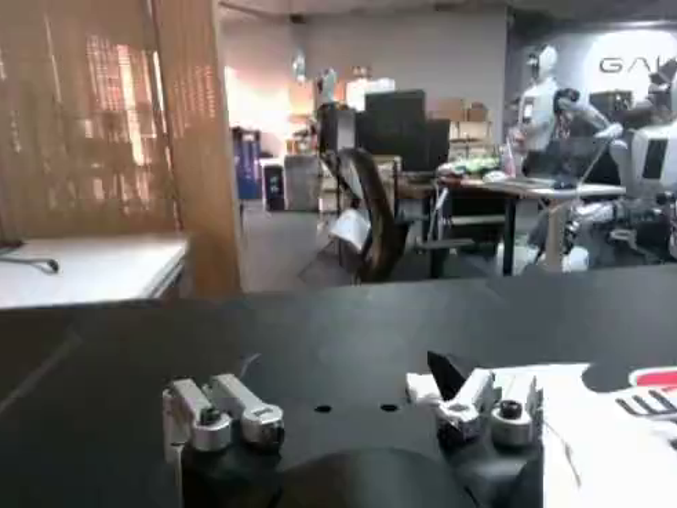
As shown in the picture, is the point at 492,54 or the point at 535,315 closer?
the point at 535,315

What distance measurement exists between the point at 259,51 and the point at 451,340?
6000 mm

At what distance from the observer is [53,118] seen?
127.3 centimetres

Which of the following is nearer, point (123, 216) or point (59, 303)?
point (59, 303)

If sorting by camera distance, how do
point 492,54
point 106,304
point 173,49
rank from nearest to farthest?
point 106,304, point 173,49, point 492,54

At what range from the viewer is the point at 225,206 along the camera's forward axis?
1140 mm

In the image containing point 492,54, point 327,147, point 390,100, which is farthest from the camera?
point 492,54

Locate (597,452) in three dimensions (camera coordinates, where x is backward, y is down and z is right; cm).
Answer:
(-29.5, 12.7, 16.6)

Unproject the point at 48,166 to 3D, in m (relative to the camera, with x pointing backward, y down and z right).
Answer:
(-1.296, -0.256, -0.847)

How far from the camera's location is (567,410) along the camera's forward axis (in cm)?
34.8

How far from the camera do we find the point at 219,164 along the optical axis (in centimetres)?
111.1

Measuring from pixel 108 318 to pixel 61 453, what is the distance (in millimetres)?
298

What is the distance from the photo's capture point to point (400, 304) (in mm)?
628

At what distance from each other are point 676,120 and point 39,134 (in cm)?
237.0

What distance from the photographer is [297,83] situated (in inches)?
232.86

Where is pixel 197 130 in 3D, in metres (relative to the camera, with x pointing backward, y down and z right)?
(-1.167, -0.320, -0.365)

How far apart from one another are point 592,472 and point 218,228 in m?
1.04

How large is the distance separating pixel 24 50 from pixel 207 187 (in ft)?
2.17

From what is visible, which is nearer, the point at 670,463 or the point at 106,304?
the point at 670,463

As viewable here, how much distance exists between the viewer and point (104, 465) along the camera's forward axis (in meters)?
0.33

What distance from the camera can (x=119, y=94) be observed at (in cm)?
128.1

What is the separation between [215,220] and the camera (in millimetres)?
1187

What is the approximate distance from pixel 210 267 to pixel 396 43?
5.47m
